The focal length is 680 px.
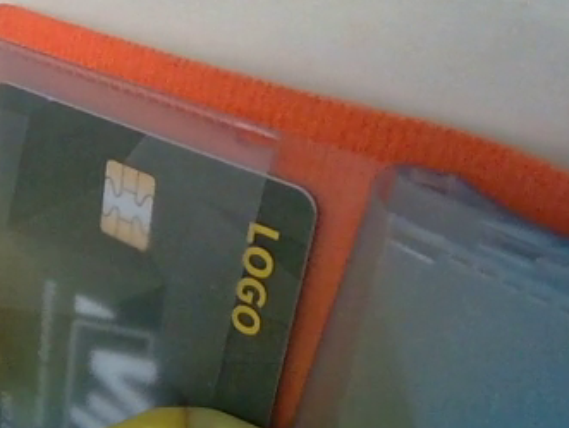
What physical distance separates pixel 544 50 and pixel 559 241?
1.8cm

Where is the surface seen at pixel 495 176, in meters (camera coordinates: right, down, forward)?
(0.021, -0.004, 0.072)

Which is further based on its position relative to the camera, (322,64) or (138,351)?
(138,351)

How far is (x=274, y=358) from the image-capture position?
0.089 m

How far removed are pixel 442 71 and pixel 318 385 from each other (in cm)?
4.1

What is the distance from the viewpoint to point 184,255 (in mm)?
91

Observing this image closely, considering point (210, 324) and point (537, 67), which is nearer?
point (537, 67)

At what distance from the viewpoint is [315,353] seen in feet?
0.281

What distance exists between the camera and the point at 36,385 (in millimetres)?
112

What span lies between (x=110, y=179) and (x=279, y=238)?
27 mm

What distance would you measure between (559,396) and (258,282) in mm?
35

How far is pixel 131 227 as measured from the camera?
0.310 ft

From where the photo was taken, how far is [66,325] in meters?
0.105

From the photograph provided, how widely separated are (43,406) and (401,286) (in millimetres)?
69

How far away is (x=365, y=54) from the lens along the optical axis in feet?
0.248

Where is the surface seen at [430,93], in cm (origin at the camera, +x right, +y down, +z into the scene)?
(1.5, -1.3, 7.3)

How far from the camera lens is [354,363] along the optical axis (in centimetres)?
8.3

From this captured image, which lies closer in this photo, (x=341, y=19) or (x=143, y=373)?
(x=341, y=19)

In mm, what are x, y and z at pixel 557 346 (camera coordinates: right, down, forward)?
(27, 13, 72)

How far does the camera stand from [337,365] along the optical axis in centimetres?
8.4
